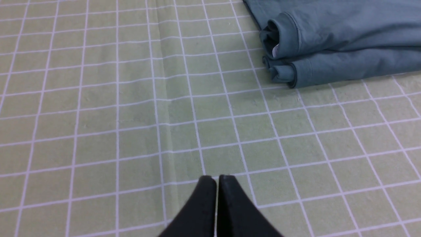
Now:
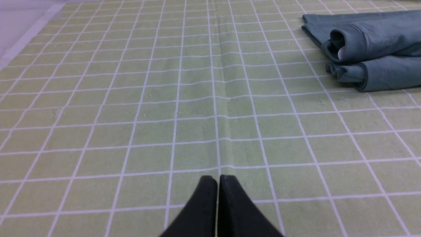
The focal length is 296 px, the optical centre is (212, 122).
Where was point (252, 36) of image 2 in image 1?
[192, 12]
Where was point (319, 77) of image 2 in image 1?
[256, 69]
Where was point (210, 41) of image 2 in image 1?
[148, 20]
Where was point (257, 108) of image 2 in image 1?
[197, 111]
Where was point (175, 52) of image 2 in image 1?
[110, 36]
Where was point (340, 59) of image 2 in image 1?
[274, 57]
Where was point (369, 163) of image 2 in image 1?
[291, 169]
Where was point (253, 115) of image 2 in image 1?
[193, 120]
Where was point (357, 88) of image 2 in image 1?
[288, 84]
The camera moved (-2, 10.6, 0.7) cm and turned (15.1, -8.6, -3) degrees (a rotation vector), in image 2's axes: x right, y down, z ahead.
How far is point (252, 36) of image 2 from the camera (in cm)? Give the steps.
Match in image 1: (192, 12)
Lens distortion: small
Without the rotation = (192, 12) rotated by (-15.1, 8.6, 3) degrees = (240, 95)
Shift in y = 95 − 36 = 59 px
Pixels from centre = 95 − 122 = -27 px
Depth = (focal length × move down − pixels from centre × move ahead) ÷ shift = (296 × 10.6 − (-27) × 0.7) ÷ 59 = (3137.6 − (-18.9)) ÷ 59 = 3156.5 ÷ 59 = 53.5 cm
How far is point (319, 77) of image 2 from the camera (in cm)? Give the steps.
Match in image 1: (256, 69)
Lens distortion: small
Without the rotation = (256, 69) rotated by (-15.1, 8.6, 3) degrees = (303, 151)
Shift in y = 151 − 77 = 74 px
Pixels from centre = 151 − 122 = 29 px
Depth = (focal length × move down − pixels from centre × move ahead) ÷ shift = (296 × 10.6 − 29 × 0.7) ÷ 74 = (3137.6 − 20.3) ÷ 74 = 3117.3 ÷ 74 = 42.1 cm
